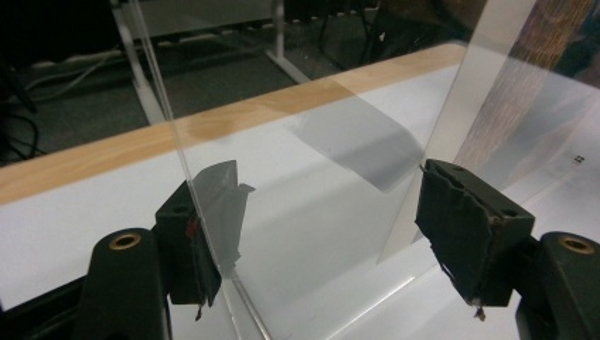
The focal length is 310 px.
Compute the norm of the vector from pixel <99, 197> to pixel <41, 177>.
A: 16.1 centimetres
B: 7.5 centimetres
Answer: B
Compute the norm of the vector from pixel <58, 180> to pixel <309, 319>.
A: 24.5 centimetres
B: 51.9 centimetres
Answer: A
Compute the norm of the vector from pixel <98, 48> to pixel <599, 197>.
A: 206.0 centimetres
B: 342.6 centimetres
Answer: A
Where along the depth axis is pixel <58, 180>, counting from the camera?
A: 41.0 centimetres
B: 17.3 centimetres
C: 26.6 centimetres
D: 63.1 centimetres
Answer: C
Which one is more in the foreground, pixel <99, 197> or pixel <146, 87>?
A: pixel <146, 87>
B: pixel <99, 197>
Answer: B
